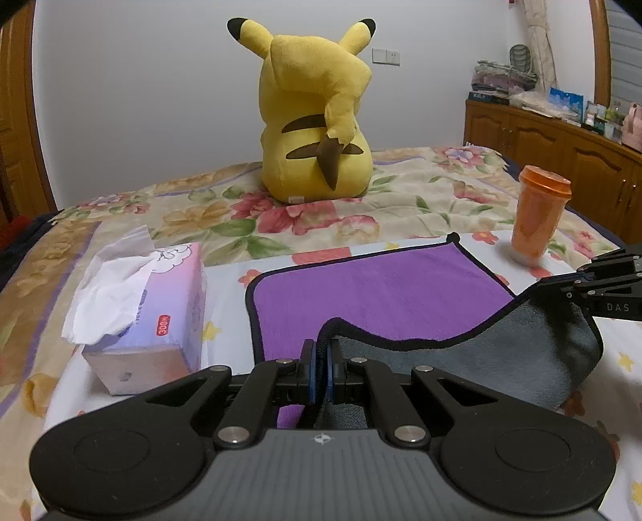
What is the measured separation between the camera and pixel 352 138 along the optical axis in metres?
0.52

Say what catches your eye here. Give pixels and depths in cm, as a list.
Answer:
- orange lidded cup (540, 217): 32.0 cm
- purple towel (373, 293): 31.4 cm
- yellow plush toy (317, 120): 50.8 cm
- wooden cabinet (562, 160): 100.6 cm
- tissue box (149, 321): 19.7 cm
- floral bedspread (401, 209): 54.8 cm

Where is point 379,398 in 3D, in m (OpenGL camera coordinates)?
(0.015, -0.033, -0.075)

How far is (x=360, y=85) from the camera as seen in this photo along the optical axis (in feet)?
1.53

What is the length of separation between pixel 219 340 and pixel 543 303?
297 millimetres

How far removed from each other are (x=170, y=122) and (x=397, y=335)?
149.7cm

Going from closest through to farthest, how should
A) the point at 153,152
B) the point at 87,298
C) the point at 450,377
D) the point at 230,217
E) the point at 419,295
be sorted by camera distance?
the point at 450,377, the point at 87,298, the point at 419,295, the point at 230,217, the point at 153,152

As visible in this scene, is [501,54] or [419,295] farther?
[501,54]

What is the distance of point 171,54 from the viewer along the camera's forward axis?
3.259ft

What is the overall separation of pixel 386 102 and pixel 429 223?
131.7 centimetres

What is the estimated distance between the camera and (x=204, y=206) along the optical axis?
0.60 m

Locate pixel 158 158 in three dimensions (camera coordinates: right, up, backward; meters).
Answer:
(-0.851, 0.614, -1.276)

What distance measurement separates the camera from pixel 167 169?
4.352ft

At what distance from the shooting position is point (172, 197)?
64.9 cm

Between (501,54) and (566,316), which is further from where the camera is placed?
(501,54)

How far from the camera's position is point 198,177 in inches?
29.36

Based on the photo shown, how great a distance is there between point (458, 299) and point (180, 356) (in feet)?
0.90

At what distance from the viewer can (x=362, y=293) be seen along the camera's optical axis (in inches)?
12.35
